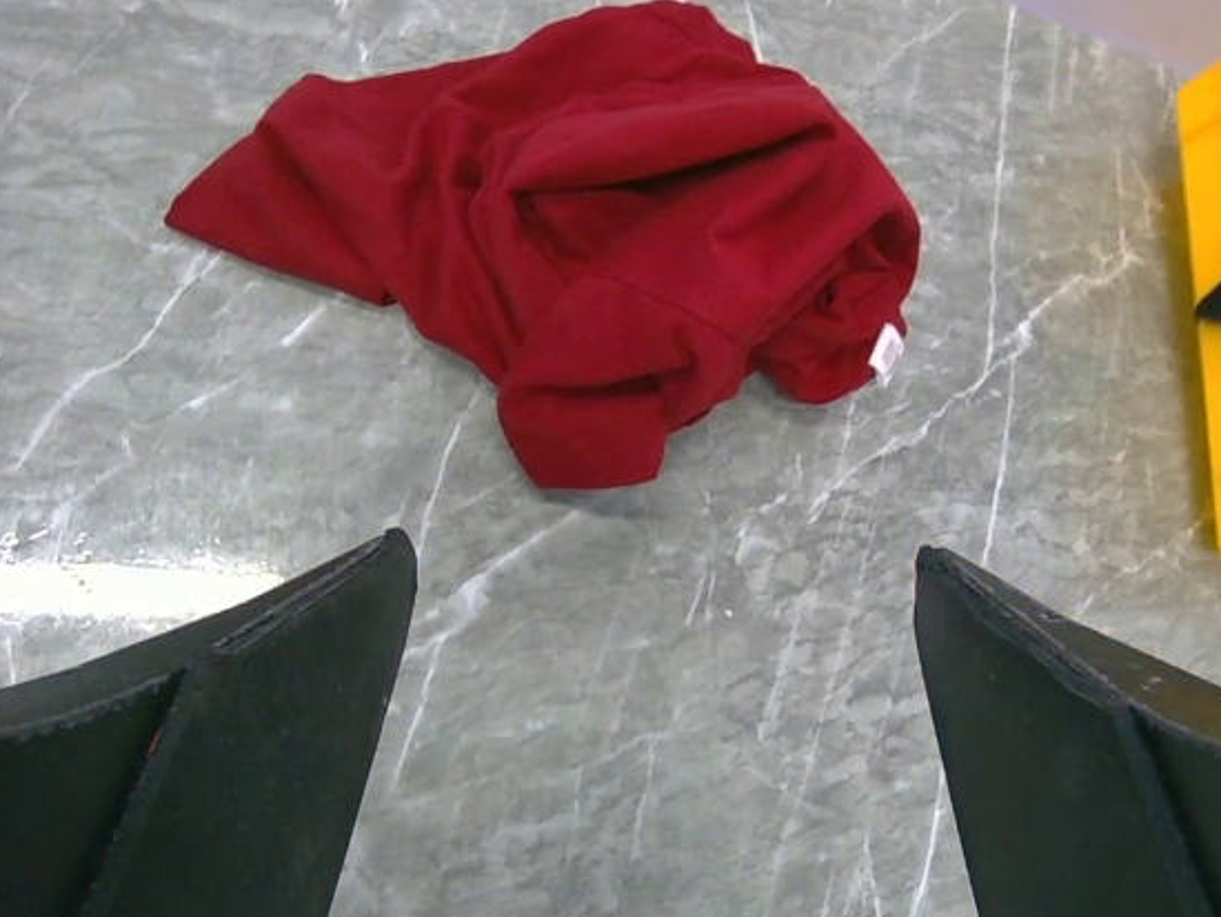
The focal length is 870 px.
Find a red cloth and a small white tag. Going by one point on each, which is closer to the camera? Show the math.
Red cloth: pixel (627, 214), depth ≈ 36.2 cm
Small white tag: pixel (889, 347), depth ≈ 44.4 cm
Compare the depths: 36.2 < 44.4
Closer: red cloth
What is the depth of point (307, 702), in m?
0.11
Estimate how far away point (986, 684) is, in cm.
11.2
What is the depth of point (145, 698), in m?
0.08
